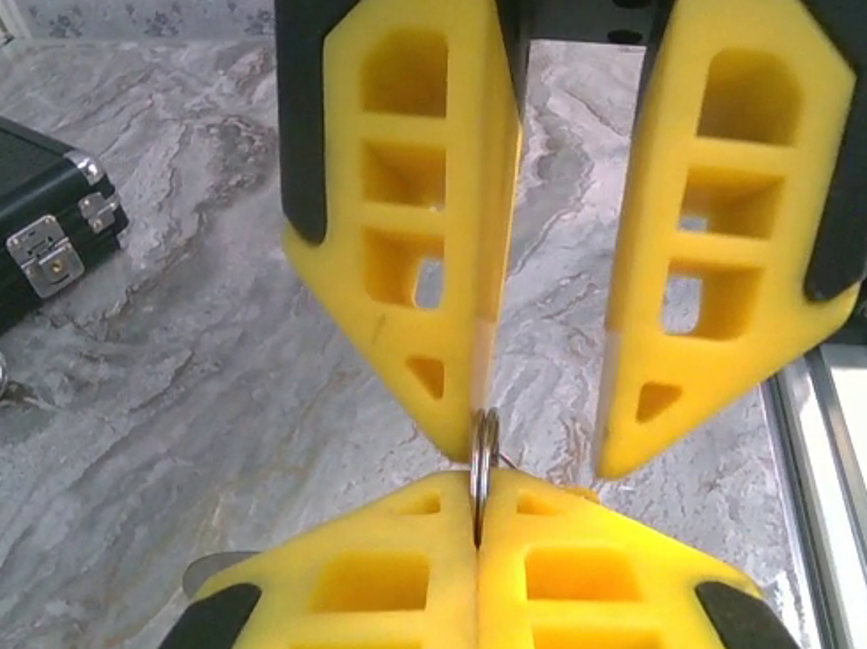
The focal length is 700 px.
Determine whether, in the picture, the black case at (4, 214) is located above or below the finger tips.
Above.
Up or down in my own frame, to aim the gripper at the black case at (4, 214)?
down
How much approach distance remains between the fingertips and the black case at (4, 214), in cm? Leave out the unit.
24
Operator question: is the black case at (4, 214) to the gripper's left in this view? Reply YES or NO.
YES.
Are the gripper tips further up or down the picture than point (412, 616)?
Up.
